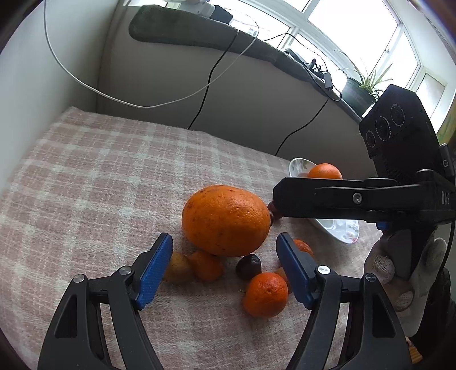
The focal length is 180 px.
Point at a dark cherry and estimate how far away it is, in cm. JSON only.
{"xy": [248, 266], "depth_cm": 13.9}
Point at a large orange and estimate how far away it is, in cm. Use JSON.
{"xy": [225, 219], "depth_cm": 11.2}
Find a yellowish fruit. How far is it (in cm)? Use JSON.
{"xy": [178, 267], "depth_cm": 11.5}
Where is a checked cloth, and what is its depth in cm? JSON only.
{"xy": [85, 185], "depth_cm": 13.3}
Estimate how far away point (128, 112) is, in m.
0.333
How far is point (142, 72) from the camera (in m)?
0.274
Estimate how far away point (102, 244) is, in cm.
11.2
